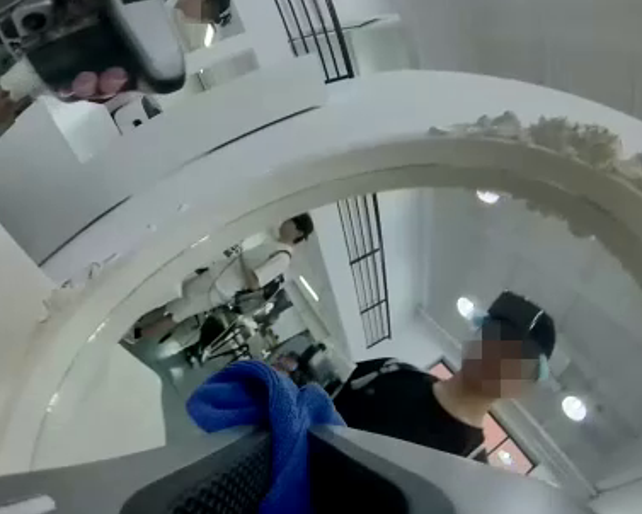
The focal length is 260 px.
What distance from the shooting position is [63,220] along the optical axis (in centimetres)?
88.8

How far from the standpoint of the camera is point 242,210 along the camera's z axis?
0.34 meters

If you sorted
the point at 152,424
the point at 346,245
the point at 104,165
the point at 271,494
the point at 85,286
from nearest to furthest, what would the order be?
the point at 271,494
the point at 85,286
the point at 152,424
the point at 104,165
the point at 346,245

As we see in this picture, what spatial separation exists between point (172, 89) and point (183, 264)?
0.750ft

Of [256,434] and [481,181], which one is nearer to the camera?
[256,434]

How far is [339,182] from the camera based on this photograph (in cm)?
35.2

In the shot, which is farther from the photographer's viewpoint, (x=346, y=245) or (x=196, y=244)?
(x=346, y=245)

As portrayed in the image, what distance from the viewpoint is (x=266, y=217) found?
356 millimetres

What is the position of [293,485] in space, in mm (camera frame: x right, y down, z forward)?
(-9, 89, 77)

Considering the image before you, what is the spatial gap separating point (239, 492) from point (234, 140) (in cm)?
128.4

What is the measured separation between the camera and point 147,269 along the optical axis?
0.29 metres

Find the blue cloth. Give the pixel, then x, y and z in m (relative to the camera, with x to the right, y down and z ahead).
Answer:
(273, 426), at (-0.018, 0.068, 0.088)

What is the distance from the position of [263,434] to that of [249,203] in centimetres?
30.3

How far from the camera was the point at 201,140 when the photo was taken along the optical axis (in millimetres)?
1060

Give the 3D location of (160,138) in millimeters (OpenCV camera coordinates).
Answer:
(-683, -544, 978)

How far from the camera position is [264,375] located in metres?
0.10

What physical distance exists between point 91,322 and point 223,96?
112.1 cm

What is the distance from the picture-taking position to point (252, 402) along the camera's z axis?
99 millimetres
